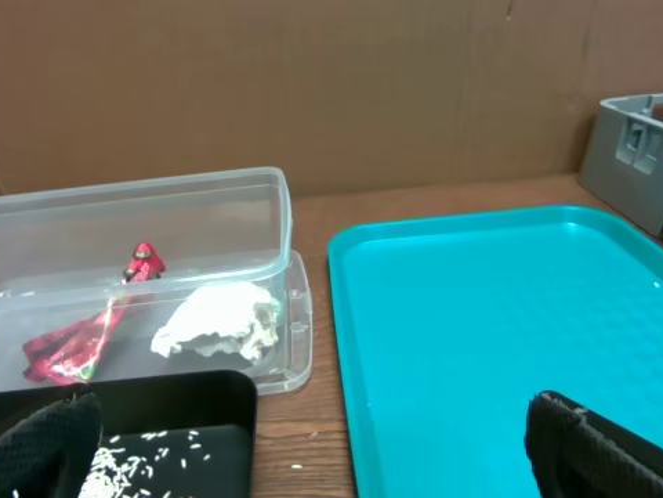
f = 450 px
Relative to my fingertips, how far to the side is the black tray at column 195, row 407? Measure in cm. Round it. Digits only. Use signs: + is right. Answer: -8
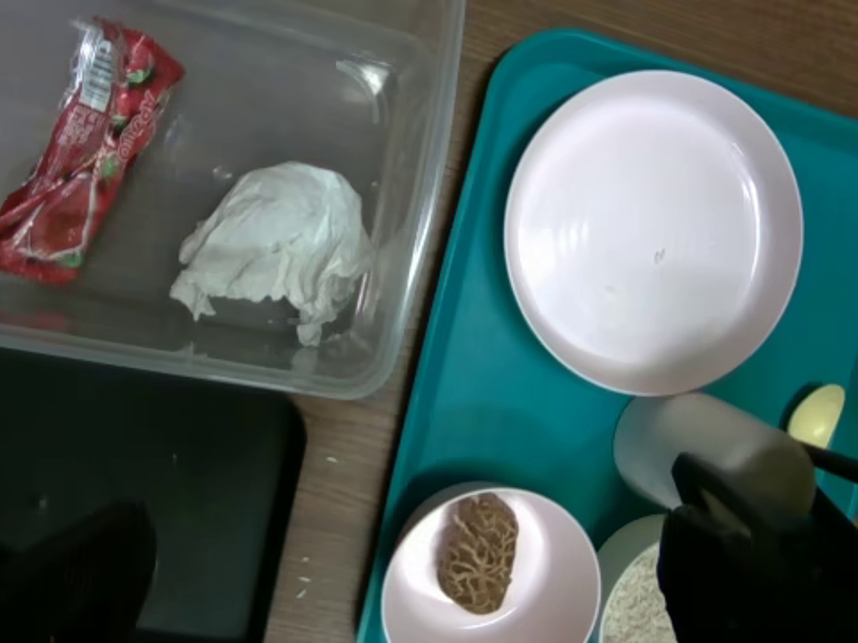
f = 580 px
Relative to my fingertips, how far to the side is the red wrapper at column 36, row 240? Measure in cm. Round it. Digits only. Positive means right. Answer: -18
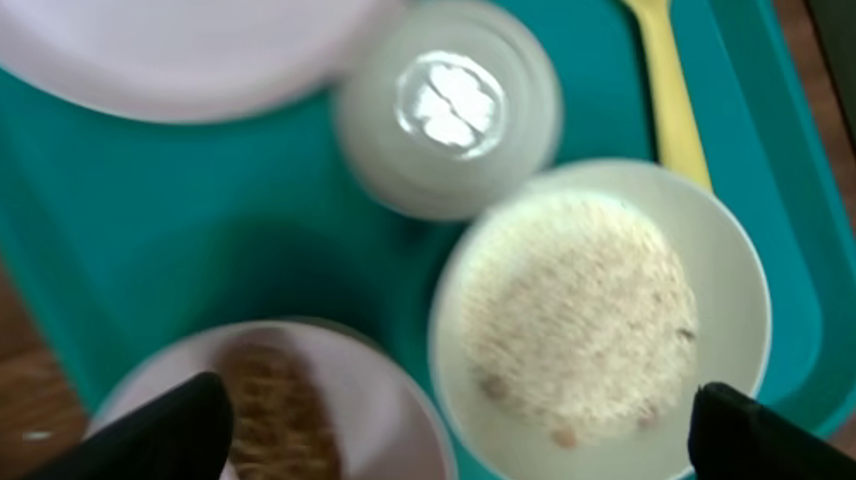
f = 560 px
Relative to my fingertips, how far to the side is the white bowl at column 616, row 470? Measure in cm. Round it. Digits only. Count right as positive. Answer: +6
